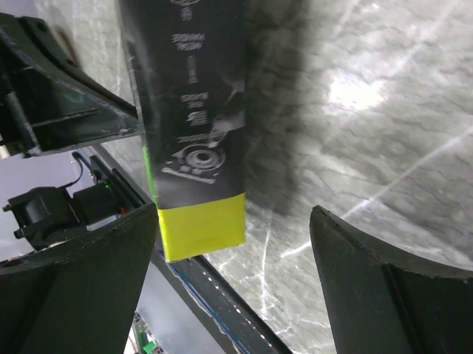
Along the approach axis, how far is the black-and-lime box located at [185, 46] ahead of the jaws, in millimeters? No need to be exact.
49
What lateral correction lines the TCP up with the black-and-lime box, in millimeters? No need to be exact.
21 to the left
